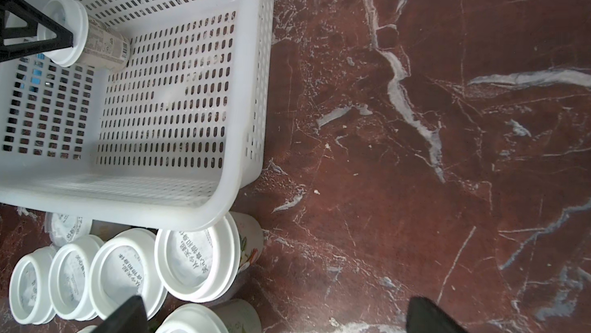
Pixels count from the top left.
Query: Is the yogurt cup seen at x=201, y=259's pixel x-coordinate less than half the image width?
Result: yes
Query: Which half of the picture (right or left) would you mask so that the part of the pale perforated basket seen at x=136, y=146 stays visible?
Result: right
Query: A person stands in front of the camera, facing it. Which of their hands, left or right, is nearer to the yogurt cup?
Result: right
Query: Is the horizontal gap from the pale perforated basket seen at x=136, y=146 to the right edge bigger than half the image width?
Result: yes
